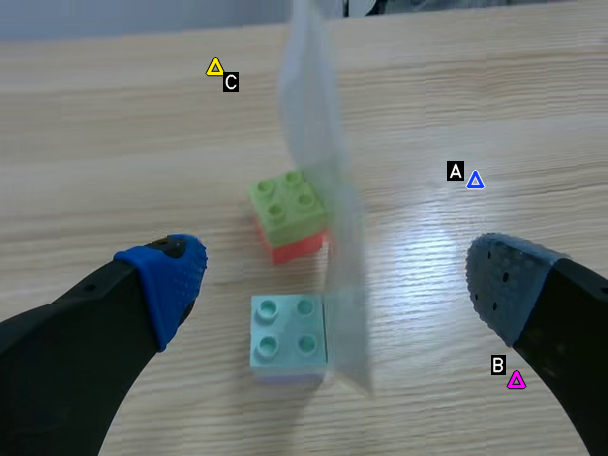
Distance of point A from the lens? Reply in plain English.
I'd estimate 0.262 m.
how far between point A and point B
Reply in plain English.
It comes to 0.134 m.
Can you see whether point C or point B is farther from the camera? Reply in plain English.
Point C is more distant.
